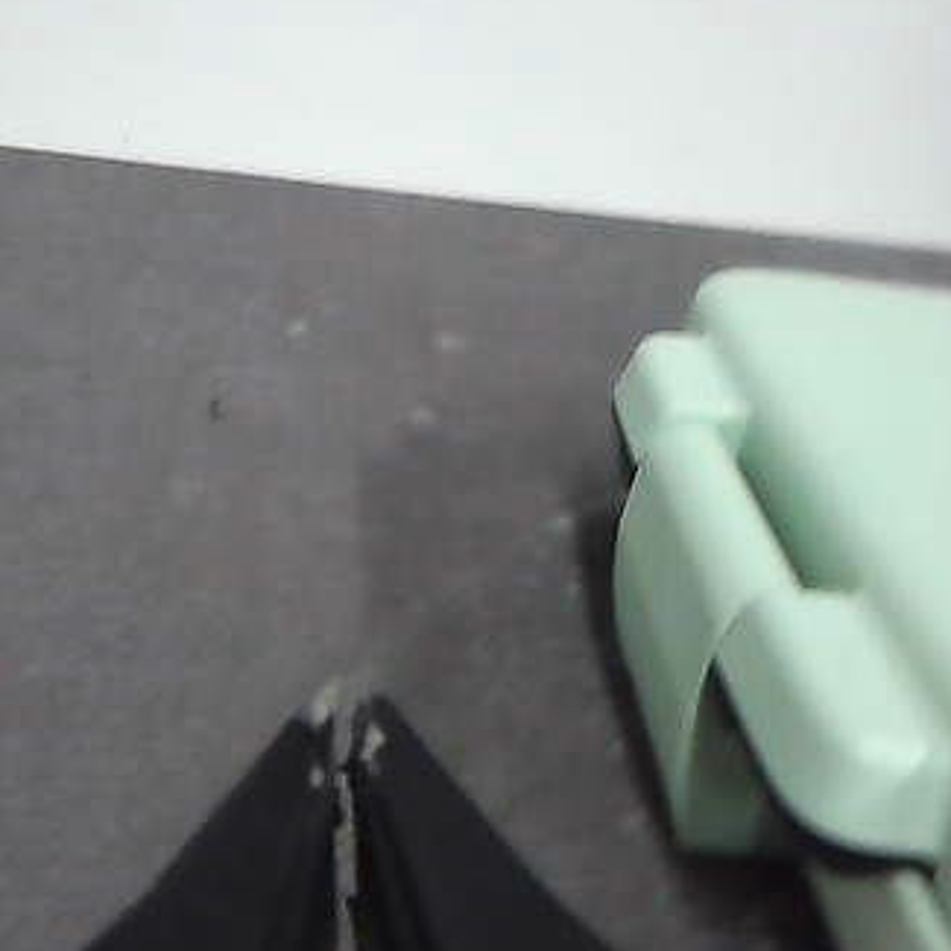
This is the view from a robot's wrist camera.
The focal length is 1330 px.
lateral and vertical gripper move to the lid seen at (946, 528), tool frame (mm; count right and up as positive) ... 125, -47
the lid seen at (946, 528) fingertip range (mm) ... 201
